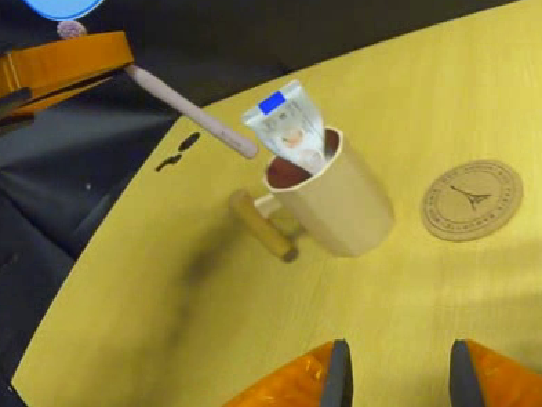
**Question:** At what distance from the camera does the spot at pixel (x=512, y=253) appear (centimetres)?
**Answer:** Approximately 28.4 cm

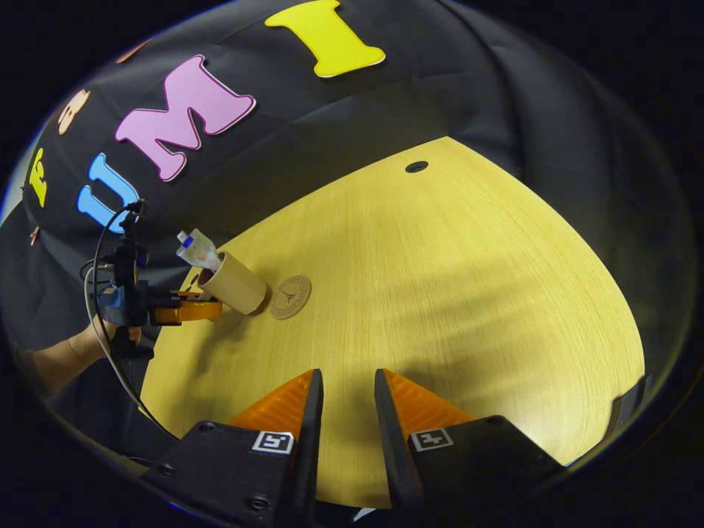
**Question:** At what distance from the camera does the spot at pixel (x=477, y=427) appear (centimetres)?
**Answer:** Approximately 6.3 cm

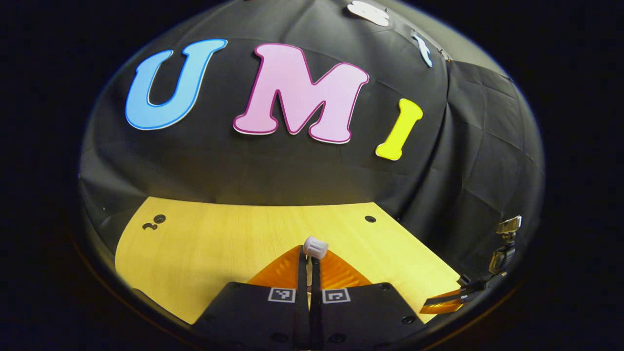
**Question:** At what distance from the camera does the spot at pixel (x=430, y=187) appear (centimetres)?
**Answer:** Approximately 70.8 cm

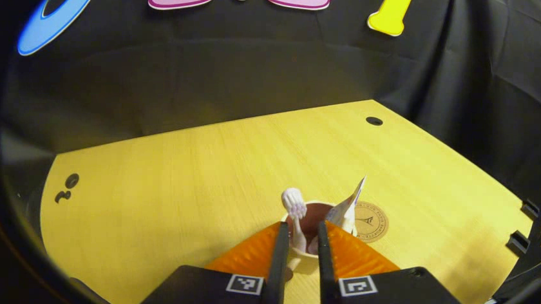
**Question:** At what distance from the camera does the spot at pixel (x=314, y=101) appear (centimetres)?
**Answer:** Approximately 55.0 cm

